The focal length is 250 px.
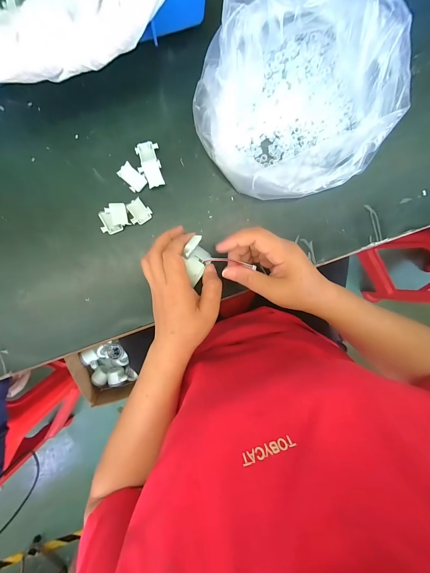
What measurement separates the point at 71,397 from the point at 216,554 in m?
1.05

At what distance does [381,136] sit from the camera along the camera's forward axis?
30.6 centimetres

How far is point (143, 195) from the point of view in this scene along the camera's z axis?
0.33 meters

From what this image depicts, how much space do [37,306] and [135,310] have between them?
0.439 ft

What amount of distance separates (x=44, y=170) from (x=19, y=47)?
12.6 centimetres

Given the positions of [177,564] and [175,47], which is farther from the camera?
[175,47]

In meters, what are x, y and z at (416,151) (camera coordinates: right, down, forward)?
(0.300, -0.201, 0.371)

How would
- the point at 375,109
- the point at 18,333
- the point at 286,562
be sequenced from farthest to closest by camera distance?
the point at 18,333, the point at 375,109, the point at 286,562

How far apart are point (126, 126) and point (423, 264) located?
4.718 ft

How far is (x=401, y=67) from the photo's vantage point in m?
0.28

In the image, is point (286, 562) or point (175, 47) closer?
point (286, 562)

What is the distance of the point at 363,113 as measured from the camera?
31.9 cm

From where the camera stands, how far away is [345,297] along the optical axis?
11.68 inches

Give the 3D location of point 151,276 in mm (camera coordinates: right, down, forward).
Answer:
(-75, -12, 291)

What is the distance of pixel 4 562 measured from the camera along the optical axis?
1276 mm

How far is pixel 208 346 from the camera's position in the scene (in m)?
0.38

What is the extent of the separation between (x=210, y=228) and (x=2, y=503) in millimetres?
1760

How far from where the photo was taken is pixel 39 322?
1.131ft

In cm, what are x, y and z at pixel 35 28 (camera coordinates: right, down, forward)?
(-16.6, -23.8, 22.9)

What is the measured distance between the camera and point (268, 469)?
18.6 centimetres

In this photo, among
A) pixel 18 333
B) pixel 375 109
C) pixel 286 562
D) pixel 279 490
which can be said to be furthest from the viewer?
pixel 18 333

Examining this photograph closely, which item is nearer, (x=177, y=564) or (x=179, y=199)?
(x=177, y=564)

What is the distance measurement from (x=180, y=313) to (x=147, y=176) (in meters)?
0.19
